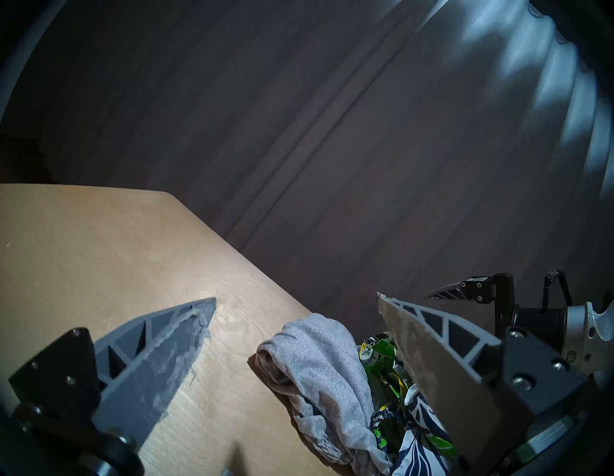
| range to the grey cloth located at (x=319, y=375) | 9.4 inches |
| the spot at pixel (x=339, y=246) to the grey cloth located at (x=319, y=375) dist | 29.8 inches |
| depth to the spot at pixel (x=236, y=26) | 35.5 inches |
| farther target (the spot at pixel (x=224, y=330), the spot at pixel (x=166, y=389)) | The spot at pixel (x=224, y=330) |
